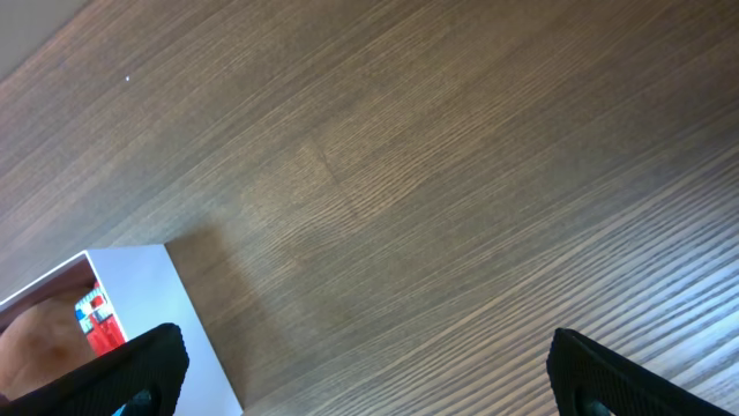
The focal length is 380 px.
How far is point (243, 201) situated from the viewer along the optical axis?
378 mm

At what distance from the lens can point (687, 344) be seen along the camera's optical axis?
304mm

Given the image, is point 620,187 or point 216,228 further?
point 216,228

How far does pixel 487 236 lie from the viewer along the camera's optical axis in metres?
0.335

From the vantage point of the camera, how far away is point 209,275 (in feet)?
1.249

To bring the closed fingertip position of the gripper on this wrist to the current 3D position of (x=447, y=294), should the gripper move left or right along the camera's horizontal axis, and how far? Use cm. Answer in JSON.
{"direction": "right", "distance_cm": 7.4}

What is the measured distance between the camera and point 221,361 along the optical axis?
0.374 metres

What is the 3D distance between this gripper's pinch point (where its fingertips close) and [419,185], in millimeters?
264

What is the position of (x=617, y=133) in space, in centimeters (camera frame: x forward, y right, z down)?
(32.0, 21.7, -6.3)

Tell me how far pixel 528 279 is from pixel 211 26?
40.3cm

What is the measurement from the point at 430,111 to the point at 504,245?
5.49 inches

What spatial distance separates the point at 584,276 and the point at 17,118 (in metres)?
0.625

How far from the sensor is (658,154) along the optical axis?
31.4cm

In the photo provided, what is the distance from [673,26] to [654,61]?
0.034m

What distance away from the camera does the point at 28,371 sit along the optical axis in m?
0.311

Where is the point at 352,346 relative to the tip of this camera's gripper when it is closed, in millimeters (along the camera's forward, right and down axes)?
(257, -12, 96)

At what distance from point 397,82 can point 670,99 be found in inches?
9.18

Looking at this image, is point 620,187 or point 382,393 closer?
point 620,187

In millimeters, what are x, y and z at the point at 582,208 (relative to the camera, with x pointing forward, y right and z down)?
(322, 187, 2)

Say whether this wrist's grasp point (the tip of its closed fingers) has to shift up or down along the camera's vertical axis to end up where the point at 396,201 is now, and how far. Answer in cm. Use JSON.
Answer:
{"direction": "up", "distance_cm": 4.0}

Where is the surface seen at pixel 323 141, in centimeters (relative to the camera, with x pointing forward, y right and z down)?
(36.6, -4.1, -6.4)

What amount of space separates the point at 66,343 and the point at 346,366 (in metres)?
0.251

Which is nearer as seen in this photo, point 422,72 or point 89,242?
point 422,72

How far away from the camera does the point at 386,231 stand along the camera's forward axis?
351 millimetres

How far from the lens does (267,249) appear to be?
371 millimetres
